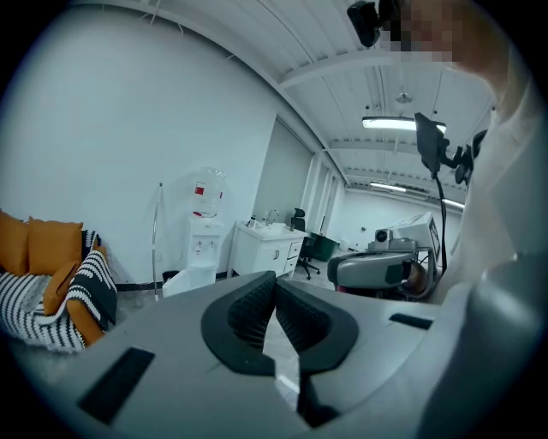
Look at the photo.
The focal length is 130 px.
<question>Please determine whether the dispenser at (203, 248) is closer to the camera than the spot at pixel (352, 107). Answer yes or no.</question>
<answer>yes</answer>
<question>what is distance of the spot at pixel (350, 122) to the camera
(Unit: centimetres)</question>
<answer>191.1</answer>
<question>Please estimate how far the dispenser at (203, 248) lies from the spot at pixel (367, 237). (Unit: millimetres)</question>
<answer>5719</answer>
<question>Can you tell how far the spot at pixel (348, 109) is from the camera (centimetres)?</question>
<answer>160.4</answer>
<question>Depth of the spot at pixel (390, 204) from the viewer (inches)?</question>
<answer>164.4</answer>
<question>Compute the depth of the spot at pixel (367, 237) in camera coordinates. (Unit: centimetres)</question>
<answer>459.8</answer>
